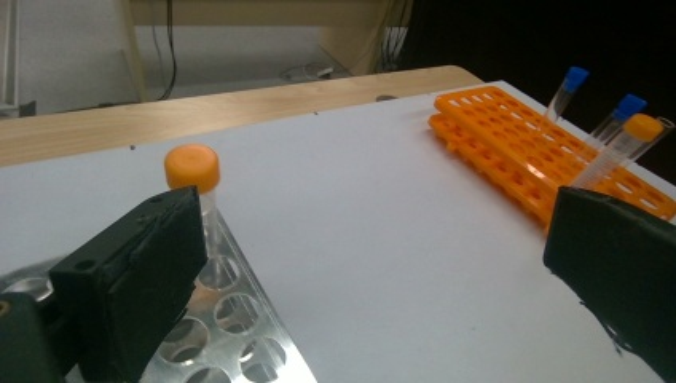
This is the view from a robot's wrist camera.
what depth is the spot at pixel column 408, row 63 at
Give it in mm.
about 1483 mm
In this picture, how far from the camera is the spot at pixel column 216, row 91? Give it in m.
about 1.617 m
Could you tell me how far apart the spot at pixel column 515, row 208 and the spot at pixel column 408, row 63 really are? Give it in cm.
about 126.0 cm
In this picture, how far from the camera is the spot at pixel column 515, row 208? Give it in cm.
about 36.5 cm
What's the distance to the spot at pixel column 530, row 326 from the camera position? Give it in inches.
about 10.4 in
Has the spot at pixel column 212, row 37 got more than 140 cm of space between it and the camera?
yes
